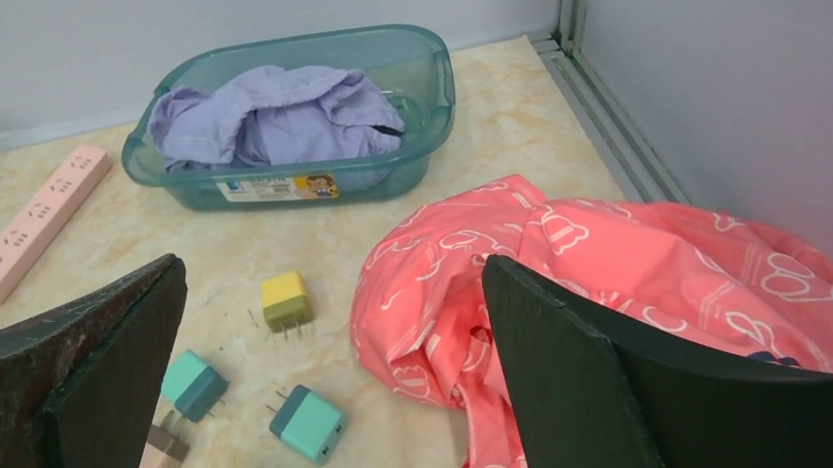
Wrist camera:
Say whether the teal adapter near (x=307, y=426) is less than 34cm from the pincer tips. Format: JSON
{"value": true}
